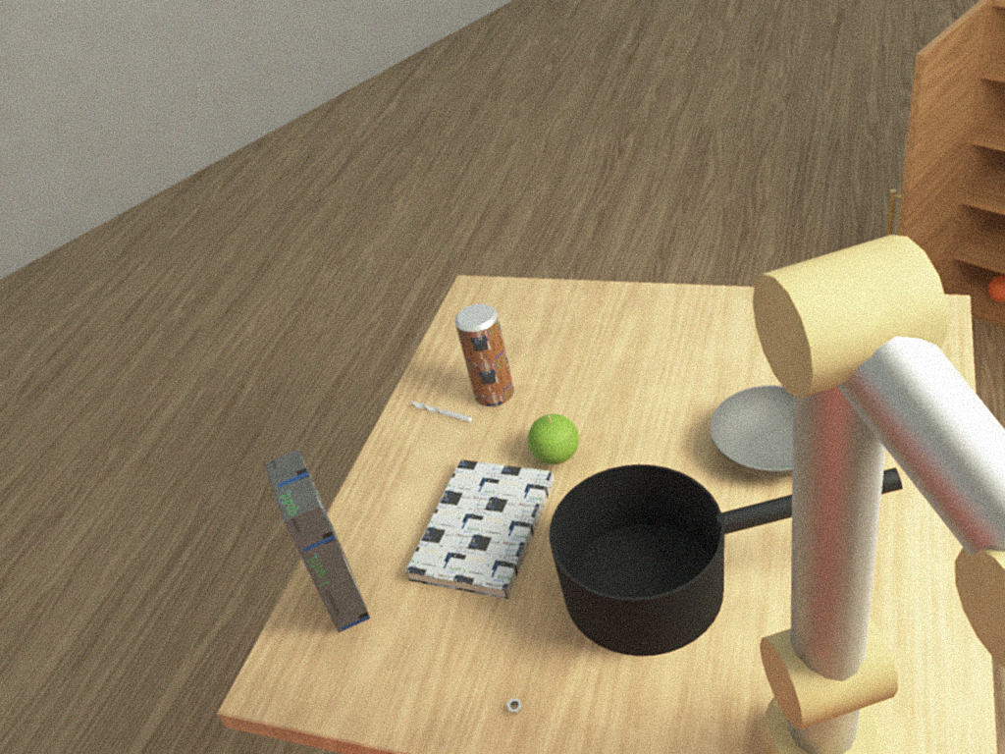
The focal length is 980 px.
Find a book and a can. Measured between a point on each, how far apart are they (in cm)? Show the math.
Book: pixel (481, 528), depth ≈ 109.0 cm
Can: pixel (485, 354), depth ≈ 119.9 cm
Gap across the image ≈ 19.7 cm
Depth gap = 119.9 − 109.0 = 10.9 cm
Straight-line distance = √(gap across the image² + depth gap²) = √(19.7² + 10.9²) = 22.5 cm
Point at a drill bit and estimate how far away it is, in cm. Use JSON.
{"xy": [444, 412], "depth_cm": 125.9}
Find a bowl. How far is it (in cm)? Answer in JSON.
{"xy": [756, 430], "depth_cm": 114.5}
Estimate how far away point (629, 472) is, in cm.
101.9
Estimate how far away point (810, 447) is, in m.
0.597
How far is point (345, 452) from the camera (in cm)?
223.9
